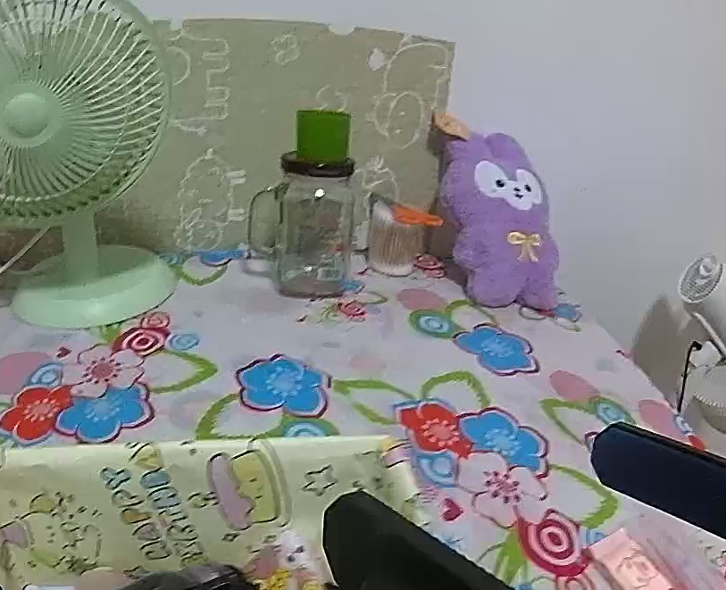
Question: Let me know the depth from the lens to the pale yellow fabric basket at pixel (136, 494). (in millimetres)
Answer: About 200 millimetres.

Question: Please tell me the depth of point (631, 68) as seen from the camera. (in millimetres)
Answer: About 692 millimetres.

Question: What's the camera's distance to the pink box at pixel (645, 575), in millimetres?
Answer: About 281 millimetres.

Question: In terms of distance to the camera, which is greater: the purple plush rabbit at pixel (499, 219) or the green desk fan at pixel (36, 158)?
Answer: The purple plush rabbit.

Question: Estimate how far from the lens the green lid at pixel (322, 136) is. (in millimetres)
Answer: About 510 millimetres.

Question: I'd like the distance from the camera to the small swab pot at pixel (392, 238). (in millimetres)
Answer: About 631 millimetres.

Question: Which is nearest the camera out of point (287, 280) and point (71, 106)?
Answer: Point (71, 106).

